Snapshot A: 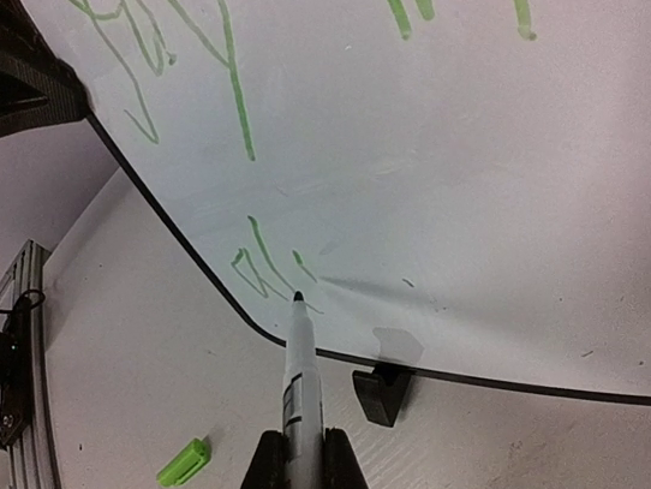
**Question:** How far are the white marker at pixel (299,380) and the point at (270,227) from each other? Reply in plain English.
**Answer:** About 2.0 inches apart.

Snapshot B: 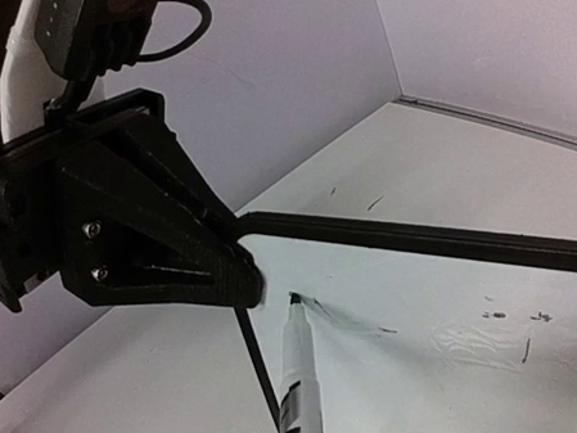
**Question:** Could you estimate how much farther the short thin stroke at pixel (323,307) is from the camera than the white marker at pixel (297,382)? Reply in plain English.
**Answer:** Just about 1.3 inches.

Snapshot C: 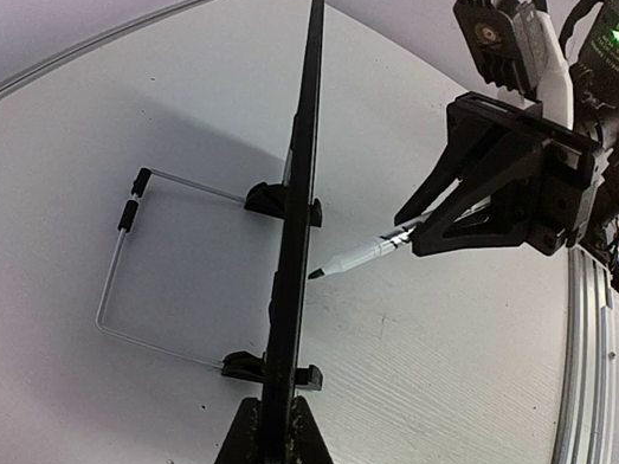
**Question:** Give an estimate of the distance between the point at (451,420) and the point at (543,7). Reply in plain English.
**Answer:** My estimate is 12.7 inches.

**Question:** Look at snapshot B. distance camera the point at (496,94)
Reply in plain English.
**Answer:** Roughly 20.8 inches.

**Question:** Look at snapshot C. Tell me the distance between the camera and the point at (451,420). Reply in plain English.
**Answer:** Somewhere near 12.6 inches.

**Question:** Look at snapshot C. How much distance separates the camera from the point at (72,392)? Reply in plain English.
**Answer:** The depth is 9.1 inches.

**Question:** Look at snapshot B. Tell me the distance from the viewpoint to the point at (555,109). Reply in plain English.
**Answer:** Close to 18.2 inches.

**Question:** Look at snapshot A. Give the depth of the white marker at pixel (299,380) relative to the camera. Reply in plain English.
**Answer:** I'd estimate 4.2 inches.

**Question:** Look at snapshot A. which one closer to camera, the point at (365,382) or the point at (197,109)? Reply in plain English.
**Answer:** The point at (197,109), I think.

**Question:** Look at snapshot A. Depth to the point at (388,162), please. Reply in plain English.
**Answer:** Around 3.6 inches.

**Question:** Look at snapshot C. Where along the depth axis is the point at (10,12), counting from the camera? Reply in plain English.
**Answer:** Depth: 12.5 inches.

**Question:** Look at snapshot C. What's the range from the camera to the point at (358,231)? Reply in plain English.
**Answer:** I'd estimate 16.0 inches.

